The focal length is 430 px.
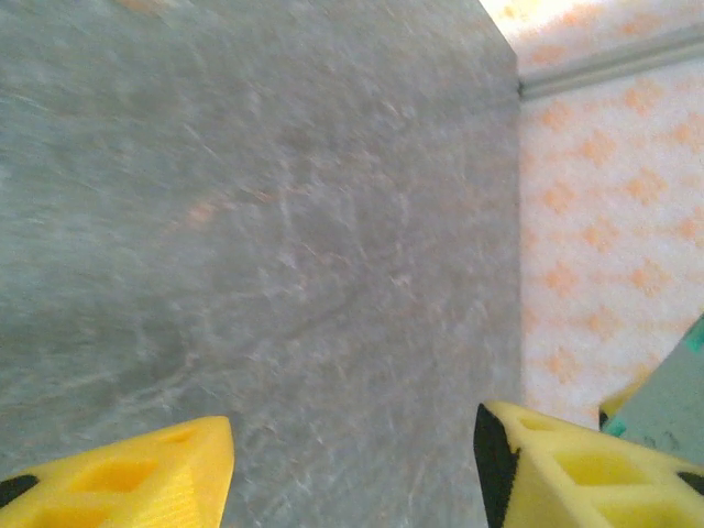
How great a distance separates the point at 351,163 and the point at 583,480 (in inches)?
11.02

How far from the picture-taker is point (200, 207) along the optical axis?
22.3 centimetres

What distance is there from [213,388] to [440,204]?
0.992 feet

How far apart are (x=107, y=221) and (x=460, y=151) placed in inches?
15.68

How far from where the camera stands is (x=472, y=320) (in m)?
0.50

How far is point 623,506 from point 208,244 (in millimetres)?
205

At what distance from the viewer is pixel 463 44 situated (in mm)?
508

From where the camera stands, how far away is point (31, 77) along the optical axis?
16.5 cm

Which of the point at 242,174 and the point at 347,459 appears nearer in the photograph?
the point at 242,174

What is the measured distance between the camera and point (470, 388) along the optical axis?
493 mm

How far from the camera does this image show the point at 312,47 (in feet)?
0.97

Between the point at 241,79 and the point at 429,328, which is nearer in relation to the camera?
the point at 241,79

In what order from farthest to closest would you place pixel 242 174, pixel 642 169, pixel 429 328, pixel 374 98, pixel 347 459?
pixel 642 169, pixel 429 328, pixel 374 98, pixel 347 459, pixel 242 174

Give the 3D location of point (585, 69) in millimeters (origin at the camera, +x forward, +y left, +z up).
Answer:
(698, -389, 318)

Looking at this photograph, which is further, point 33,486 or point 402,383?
point 402,383

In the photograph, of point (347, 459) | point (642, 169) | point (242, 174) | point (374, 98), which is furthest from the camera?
point (642, 169)

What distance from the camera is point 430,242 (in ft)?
1.40

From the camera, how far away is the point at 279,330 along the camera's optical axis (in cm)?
26.4

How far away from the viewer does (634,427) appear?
11.1 cm

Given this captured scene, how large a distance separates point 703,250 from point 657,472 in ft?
2.34

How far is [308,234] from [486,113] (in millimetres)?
389

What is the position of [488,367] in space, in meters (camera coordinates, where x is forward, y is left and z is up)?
(0.540, -0.178, -0.129)

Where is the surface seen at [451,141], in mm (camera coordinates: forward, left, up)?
(471, -114, 135)
